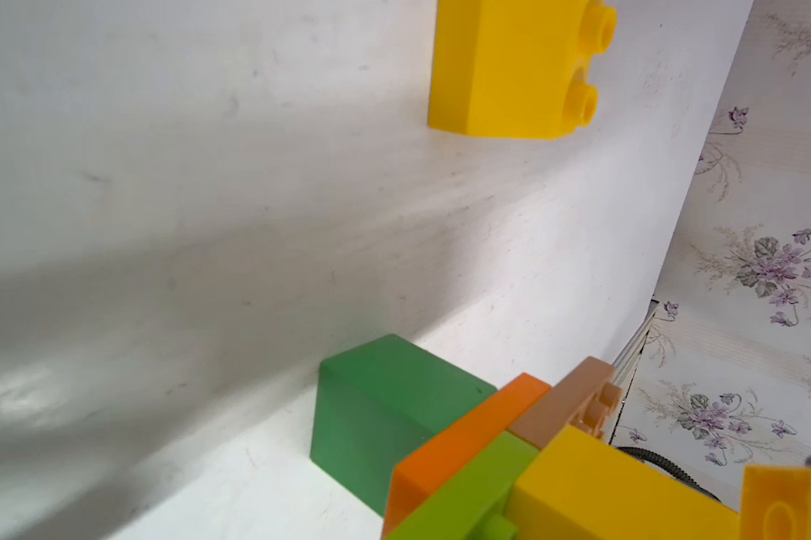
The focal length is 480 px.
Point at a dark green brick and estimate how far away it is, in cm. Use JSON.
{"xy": [381, 409], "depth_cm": 12.3}
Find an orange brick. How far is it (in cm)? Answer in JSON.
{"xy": [460, 452], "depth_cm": 10.8}
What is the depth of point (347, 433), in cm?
13.0
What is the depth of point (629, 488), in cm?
10.1
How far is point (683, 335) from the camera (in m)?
0.660
